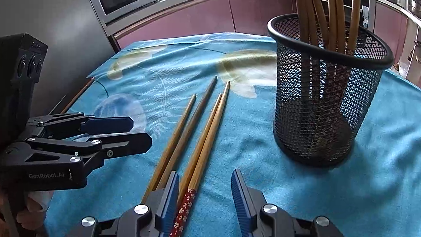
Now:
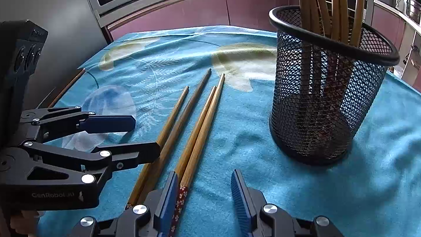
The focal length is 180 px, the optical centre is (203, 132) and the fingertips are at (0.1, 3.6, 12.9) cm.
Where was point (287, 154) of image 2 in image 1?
[290, 156]
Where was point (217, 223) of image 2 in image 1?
[223, 223]
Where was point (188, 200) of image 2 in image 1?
[196, 202]
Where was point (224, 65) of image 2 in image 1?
[230, 72]
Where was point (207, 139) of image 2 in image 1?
[214, 144]
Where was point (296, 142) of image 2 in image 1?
[298, 145]
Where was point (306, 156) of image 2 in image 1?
[308, 159]
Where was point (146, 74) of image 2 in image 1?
[154, 82]
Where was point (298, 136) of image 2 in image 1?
[299, 140]
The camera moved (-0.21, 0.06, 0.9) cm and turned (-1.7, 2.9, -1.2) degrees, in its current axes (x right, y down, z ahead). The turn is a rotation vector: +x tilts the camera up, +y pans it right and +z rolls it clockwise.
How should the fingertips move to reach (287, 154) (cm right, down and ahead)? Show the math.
In image 1: (290, 156)
Lens distortion: small
Without the rotation = (290, 156) rotated by (1.7, -2.9, 1.2) degrees = (278, 152)
Parallax in x = 278 − 287 = -9 px, too small to triangulate
Depth ≈ 13.1 cm
Right of the camera ≈ 6.7 cm
Down from the camera ≈ 1.7 cm
From the fingertips = (right, down, depth) − fingertips = (6.7, 1.7, 13.1) − (0.1, 3.6, 12.9) = (6.6, -1.9, 0.2) cm
Would closing now pinch that exact spot? no
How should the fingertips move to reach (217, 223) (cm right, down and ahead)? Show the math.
In image 1: (223, 223)
Lens distortion: too large to triangulate
Depth ≈ 11.0 cm
Right of the camera ≈ 1.0 cm
Down from the camera ≈ 6.1 cm
From the fingertips = (right, down, depth) − fingertips = (1.0, 6.1, 11.0) − (0.1, 3.6, 12.9) = (0.9, 2.5, -1.9) cm
Would closing now pinch that exact spot? no
